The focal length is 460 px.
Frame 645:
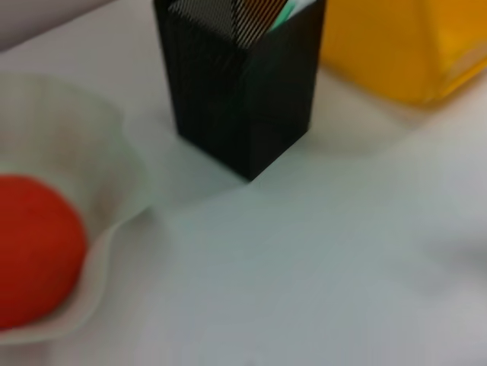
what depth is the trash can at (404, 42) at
approx. 0.314 m

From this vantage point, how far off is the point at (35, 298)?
approx. 0.233 m

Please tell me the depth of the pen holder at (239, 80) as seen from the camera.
approx. 0.250 m

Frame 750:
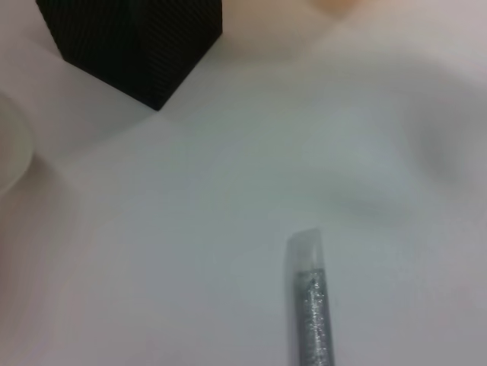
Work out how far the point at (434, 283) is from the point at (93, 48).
approx. 0.210 m

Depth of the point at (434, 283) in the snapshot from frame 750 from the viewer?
approx. 0.226 m

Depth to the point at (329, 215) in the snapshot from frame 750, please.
approx. 0.240 m

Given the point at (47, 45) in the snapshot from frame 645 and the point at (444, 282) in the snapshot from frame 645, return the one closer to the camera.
the point at (444, 282) in the snapshot from frame 645

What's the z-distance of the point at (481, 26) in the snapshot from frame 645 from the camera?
approx. 0.380 m

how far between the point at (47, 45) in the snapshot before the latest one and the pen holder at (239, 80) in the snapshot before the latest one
approx. 0.248 m

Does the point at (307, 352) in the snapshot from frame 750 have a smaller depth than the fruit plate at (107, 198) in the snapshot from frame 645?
yep

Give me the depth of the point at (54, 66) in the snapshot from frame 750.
approx. 0.279 m

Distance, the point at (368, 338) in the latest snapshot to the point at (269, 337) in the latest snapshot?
approx. 0.045 m

